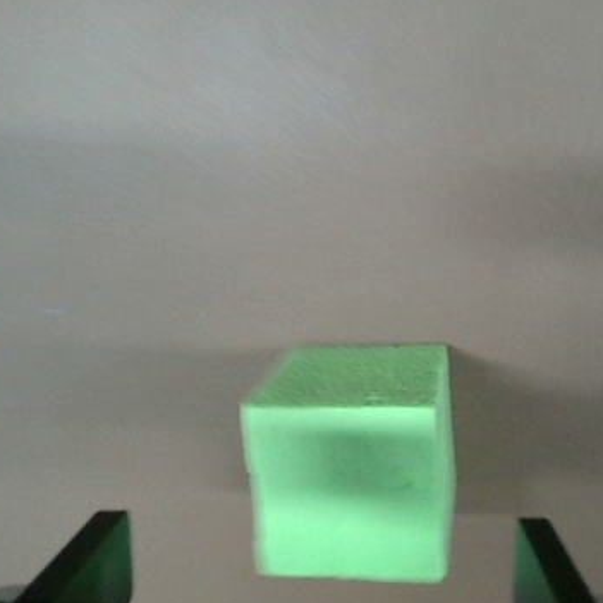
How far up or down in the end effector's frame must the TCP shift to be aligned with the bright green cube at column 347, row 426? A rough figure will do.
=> 0.02 metres up
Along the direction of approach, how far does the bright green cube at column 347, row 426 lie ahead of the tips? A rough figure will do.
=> 0.04 metres
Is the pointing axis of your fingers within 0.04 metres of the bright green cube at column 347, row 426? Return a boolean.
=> true
